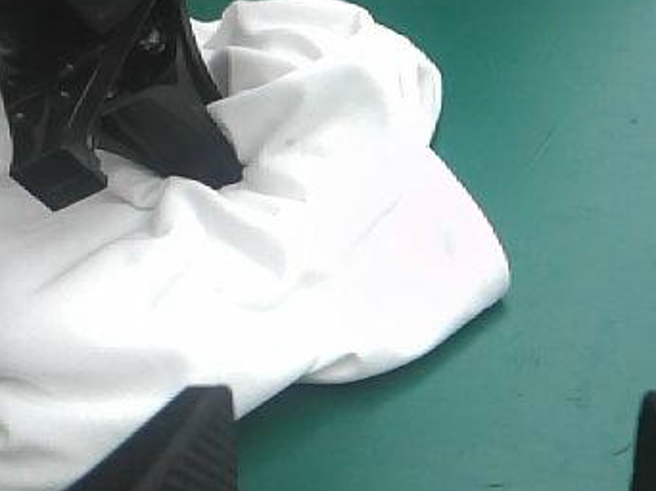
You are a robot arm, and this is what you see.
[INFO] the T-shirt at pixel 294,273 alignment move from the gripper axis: left by 4.9 centimetres / down by 7.0 centimetres
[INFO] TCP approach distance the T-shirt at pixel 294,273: 20.9 centimetres
